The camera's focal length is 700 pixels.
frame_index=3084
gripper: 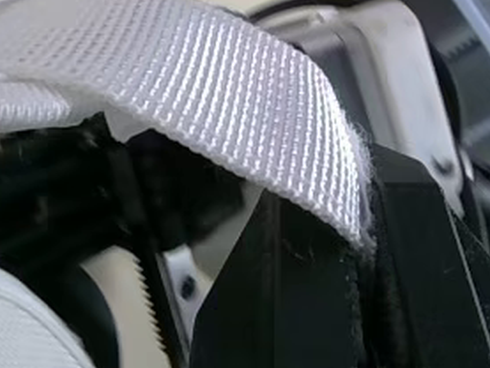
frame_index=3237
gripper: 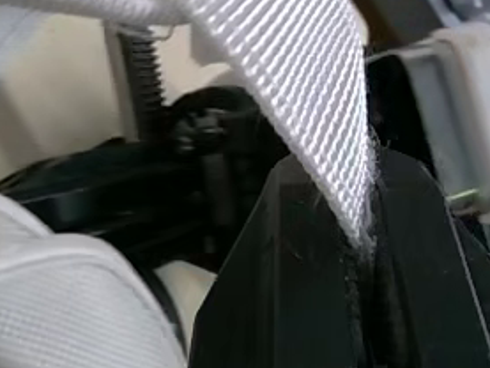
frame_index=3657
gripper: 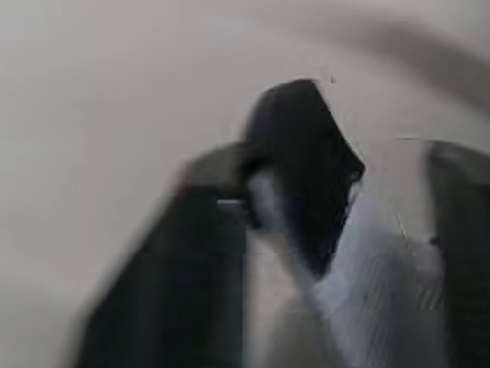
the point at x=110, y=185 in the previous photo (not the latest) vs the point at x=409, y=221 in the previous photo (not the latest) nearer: point at x=409, y=221 in the previous photo (not the latest)
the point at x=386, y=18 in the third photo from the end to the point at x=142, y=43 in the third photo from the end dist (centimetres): 8.4
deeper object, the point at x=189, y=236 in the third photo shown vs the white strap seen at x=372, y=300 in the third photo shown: white strap seen at x=372, y=300 in the third photo shown
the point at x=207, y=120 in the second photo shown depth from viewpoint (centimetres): 18.3
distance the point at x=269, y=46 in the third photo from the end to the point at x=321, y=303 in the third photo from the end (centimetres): 3.4
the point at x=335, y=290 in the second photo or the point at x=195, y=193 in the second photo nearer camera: point at x=335, y=290 in the second photo
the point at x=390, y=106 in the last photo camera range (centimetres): 16.4
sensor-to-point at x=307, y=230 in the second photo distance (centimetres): 6.9
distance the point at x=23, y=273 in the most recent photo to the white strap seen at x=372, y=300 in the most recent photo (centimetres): 8.2
